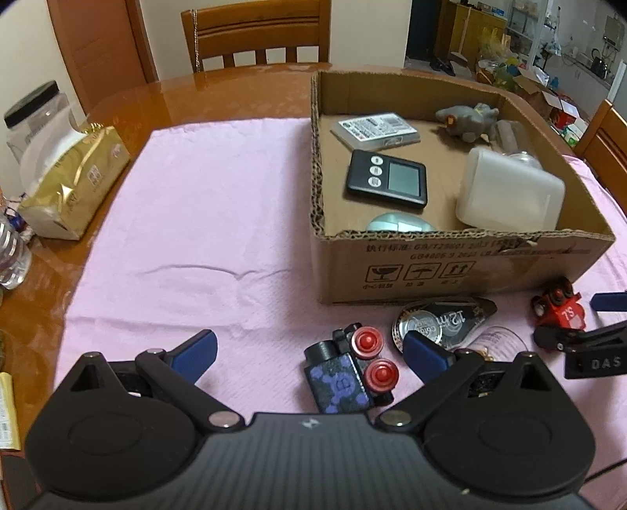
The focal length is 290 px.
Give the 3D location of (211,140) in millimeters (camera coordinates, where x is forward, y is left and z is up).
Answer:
(311, 117, 146)

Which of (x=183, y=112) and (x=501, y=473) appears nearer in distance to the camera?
(x=501, y=473)

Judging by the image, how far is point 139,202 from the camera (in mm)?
259

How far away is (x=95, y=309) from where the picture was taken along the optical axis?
19.4 centimetres

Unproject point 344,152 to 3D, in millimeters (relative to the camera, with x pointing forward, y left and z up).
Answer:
(271, -34, 109)

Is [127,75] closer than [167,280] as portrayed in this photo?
No

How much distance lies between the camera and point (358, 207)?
0.228 metres

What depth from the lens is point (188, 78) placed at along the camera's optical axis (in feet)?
1.488

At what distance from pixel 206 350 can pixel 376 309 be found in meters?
0.119

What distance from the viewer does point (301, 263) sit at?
0.217 meters

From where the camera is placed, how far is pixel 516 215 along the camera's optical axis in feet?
0.601

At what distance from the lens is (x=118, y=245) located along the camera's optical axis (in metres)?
0.230

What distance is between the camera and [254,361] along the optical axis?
17.8 cm

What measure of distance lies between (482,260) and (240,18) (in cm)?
78.0

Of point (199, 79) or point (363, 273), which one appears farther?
point (199, 79)

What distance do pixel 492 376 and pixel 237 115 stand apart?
389mm

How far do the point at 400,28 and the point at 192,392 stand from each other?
2167mm

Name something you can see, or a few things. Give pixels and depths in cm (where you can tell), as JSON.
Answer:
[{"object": "water bottle", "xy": [12, 251]}, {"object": "purple-and-black toy vehicle", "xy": [341, 376], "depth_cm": 14.7}, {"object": "black timer", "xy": [386, 177], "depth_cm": 23.0}, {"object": "gold tissue pack", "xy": [74, 184], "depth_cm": 21.6}, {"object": "correction tape dispenser", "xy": [438, 325], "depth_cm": 17.7}, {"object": "black lid", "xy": [31, 103]}]
